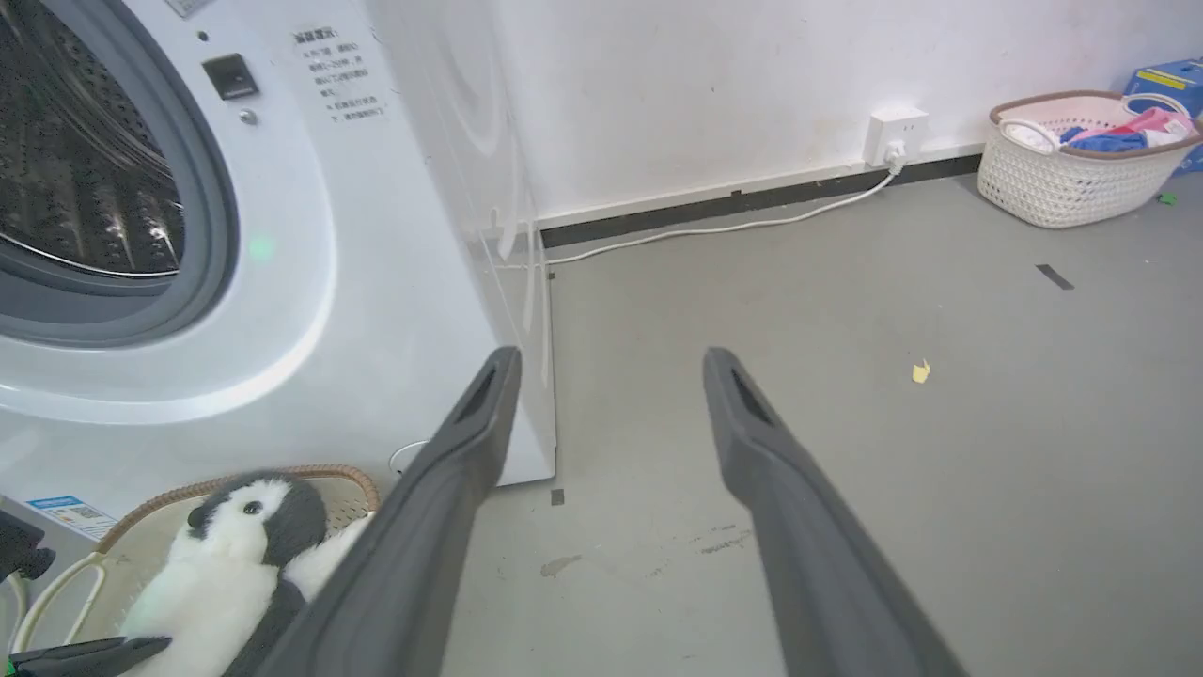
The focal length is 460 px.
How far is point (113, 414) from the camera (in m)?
0.431
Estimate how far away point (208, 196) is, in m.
0.323
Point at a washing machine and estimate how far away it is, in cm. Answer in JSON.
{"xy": [273, 275], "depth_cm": 37.0}
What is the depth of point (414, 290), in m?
0.372
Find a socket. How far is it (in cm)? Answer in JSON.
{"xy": [896, 123], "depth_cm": 90.6}
